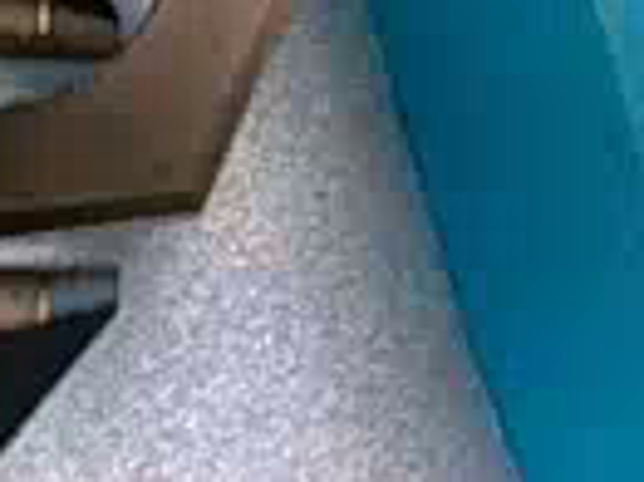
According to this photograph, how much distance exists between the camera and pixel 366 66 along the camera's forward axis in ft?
0.912

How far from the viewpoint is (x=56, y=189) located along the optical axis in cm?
16.0

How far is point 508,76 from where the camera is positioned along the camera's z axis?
0.232 meters

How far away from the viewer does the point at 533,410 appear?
27.2 cm

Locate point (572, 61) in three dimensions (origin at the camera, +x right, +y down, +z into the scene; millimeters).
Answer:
(51, -36, 210)

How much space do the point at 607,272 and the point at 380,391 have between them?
78mm

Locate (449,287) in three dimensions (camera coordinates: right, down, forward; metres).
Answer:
(0.035, 0.012, 0.287)

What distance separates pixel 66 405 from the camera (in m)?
0.254

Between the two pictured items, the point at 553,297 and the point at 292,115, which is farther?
the point at 292,115

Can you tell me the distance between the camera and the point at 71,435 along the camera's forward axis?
25.4 cm

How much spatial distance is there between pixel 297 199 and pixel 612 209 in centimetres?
8.7

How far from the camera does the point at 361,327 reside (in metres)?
0.277

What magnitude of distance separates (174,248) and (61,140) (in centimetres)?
10.4

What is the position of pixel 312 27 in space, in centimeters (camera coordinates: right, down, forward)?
(-0.2, -5.4, 27.3)

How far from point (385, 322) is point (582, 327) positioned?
5.9 centimetres

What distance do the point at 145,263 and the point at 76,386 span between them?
0.031 m

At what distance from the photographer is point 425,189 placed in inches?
11.14

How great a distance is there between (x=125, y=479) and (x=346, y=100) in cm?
10.4

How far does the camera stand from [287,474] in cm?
27.1
